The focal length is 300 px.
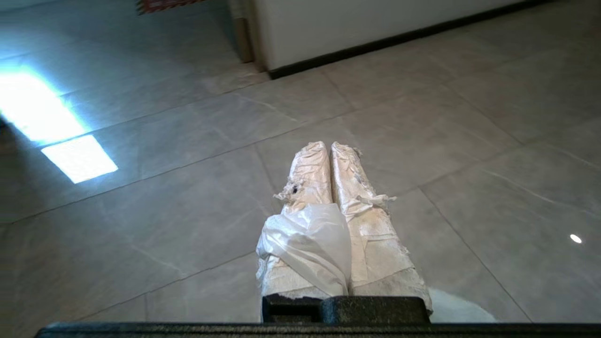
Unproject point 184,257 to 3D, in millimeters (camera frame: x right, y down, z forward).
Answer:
(-321, 240, 838)

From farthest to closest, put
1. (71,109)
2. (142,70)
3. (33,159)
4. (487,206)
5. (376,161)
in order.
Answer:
(142,70) → (71,109) → (33,159) → (376,161) → (487,206)

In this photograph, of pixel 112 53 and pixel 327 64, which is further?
pixel 112 53

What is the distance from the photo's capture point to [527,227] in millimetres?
819

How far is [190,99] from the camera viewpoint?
1.339m

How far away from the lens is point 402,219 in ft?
2.838

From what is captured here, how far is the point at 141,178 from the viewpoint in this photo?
1049 millimetres

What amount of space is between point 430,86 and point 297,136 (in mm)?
623

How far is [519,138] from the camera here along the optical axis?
1.040 metres

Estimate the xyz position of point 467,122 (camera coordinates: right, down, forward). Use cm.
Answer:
(61.7, -18.1, 111.3)

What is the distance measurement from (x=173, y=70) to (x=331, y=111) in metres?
0.867

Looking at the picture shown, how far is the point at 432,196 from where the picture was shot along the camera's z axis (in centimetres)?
90.9

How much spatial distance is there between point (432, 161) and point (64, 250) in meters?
1.164

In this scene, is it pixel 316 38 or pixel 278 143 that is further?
pixel 316 38

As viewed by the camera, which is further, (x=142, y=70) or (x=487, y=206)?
(x=142, y=70)

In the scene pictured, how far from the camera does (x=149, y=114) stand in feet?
4.224

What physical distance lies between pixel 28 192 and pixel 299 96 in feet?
3.431

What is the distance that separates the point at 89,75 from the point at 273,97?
1030 millimetres

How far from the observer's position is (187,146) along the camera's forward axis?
44.80 inches

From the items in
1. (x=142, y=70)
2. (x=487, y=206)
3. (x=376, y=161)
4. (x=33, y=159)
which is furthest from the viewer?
(x=142, y=70)

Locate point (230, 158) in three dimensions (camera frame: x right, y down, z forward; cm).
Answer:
(-25.0, -4.3, 107.9)

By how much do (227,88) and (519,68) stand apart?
4.225ft

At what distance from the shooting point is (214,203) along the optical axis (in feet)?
3.130
